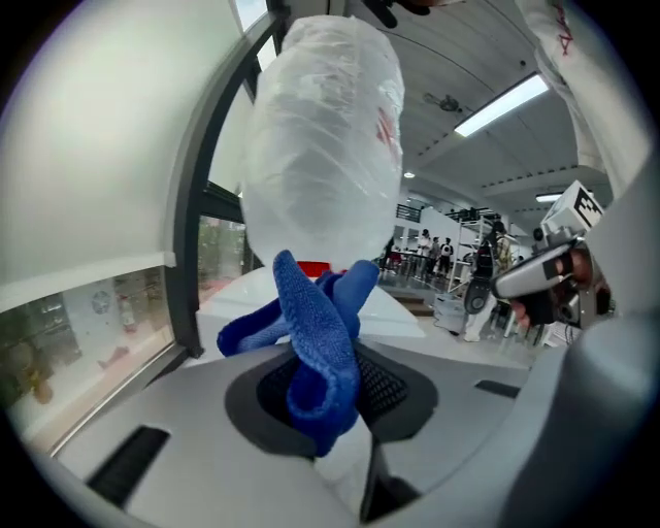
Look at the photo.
Find the depth of the spot at 325,144. Reply in plain English.
Answer: About 0.125 m.
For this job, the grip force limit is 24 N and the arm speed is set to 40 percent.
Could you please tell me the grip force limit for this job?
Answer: The grip force limit is 24 N.
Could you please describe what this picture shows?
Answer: A wide-angle view from a gripper shows fuzzy blue material in front of a large translucent plastic-looking object, with window panels on the left and people and equipment in a bright indoor space behind.
I'd like to know which is nearer the camera: the spot at 303,303 or the spot at 197,357. Reply in plain English.
Answer: I'd say the spot at 303,303.
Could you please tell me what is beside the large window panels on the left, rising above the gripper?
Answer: A large, translucent, whitish plastic-looking object is next to the window panels.
I need to know if the spot at 315,339 is closer than 0.2 m to the camera. Answer yes or no.
Answer: yes
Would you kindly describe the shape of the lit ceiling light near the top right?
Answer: It is a long, straight, narrow rectangle.
